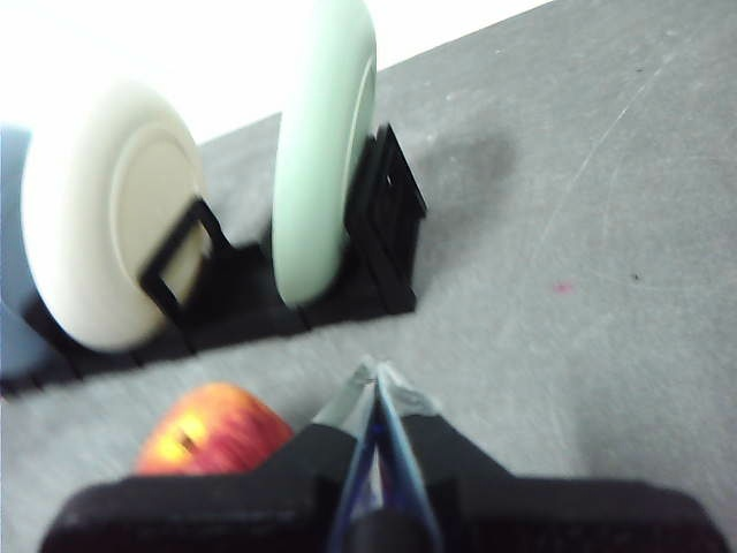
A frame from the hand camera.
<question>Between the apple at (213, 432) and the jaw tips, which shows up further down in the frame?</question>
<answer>The apple at (213, 432)</answer>
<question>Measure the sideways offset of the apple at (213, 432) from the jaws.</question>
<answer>Left by 7.3 centimeters</answer>
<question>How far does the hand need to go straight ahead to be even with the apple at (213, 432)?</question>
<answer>7.8 centimeters</answer>
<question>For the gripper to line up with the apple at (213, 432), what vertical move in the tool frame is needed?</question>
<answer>Down by 7.8 centimeters</answer>
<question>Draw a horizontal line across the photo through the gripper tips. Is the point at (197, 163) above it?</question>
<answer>Yes</answer>
